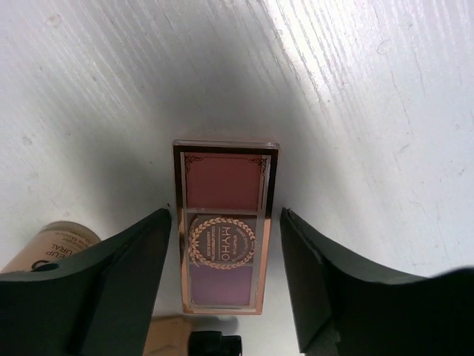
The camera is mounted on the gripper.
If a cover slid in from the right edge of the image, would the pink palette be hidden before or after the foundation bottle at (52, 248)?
before
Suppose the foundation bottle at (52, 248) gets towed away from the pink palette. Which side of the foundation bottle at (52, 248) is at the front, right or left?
left
